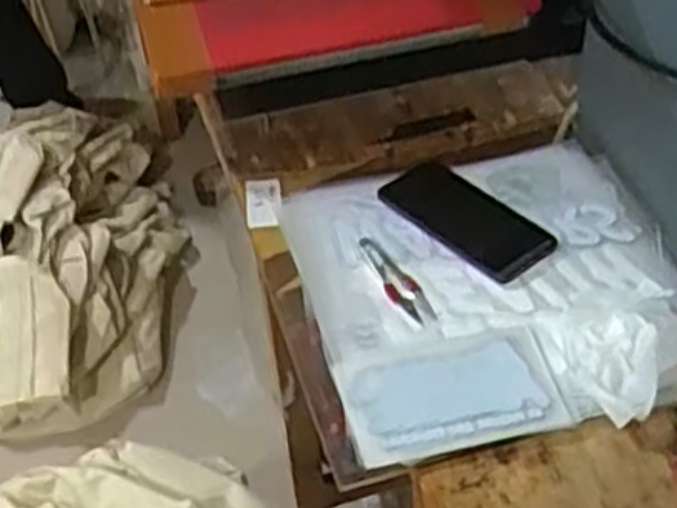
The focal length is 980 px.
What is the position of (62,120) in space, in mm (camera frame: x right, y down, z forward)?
(-550, -265, 1956)

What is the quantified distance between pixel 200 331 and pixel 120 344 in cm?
20.2

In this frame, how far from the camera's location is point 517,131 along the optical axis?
979 mm

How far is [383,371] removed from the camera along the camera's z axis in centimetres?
74.9

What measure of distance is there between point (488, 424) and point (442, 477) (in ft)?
0.176

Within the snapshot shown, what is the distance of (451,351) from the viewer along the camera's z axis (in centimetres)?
76.6

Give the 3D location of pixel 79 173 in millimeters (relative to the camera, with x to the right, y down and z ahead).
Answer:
(-487, -152, 1843)

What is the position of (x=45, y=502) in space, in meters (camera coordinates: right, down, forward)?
(-0.274, 0.232, 0.918)

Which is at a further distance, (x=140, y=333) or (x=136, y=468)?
(x=140, y=333)

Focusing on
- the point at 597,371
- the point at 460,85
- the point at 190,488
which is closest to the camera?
the point at 597,371

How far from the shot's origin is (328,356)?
2.507 feet

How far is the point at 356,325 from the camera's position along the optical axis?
785 millimetres

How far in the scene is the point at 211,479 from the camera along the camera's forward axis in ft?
3.050

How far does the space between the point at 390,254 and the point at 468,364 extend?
136mm

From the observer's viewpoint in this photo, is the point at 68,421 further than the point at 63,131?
No

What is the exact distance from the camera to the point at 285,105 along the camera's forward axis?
988 millimetres

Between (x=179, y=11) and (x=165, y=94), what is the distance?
4.58 inches

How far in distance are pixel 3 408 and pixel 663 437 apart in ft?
4.135

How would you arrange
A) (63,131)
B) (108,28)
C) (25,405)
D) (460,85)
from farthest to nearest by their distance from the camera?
(108,28)
(63,131)
(25,405)
(460,85)

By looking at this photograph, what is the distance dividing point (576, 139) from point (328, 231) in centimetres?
27.1

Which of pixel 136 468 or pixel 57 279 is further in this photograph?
pixel 57 279

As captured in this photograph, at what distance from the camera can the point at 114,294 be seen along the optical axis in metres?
1.717

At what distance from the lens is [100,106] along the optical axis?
7.611ft
